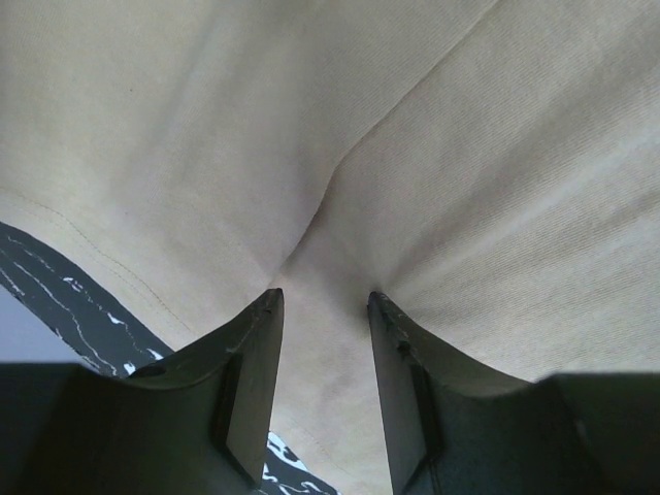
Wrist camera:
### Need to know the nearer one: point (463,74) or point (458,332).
Point (463,74).

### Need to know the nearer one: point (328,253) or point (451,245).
Point (451,245).

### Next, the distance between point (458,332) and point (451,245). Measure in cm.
3.8 cm.

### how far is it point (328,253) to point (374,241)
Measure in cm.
2.1 cm.

